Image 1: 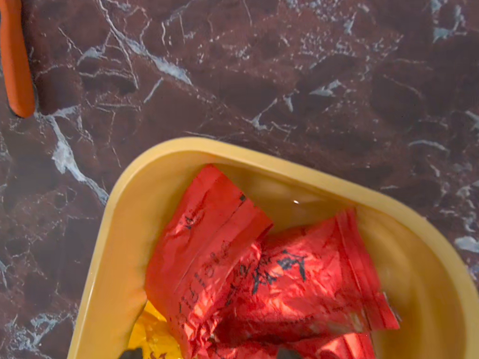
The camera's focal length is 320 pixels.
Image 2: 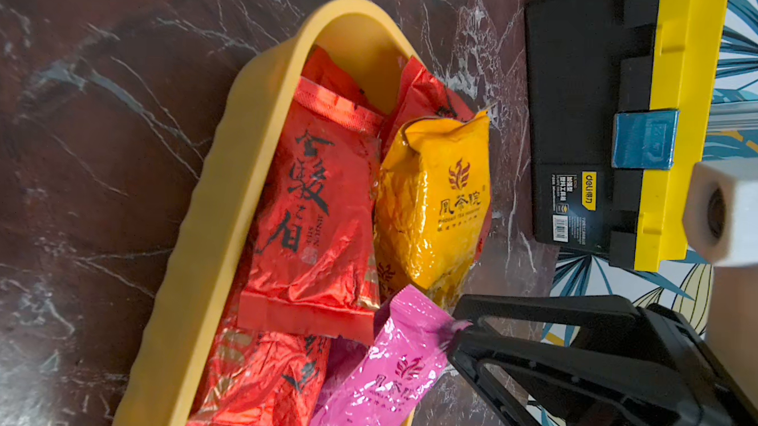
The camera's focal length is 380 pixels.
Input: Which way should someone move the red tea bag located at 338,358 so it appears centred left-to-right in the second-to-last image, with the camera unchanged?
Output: left
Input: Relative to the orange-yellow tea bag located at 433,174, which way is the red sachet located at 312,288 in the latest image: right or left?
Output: left
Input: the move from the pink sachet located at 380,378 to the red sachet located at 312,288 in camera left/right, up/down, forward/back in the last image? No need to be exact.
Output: left: 3 cm, up: 4 cm, back: 3 cm
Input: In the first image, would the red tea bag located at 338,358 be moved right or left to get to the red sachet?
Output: left
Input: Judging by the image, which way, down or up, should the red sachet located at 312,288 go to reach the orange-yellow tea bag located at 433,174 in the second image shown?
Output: up
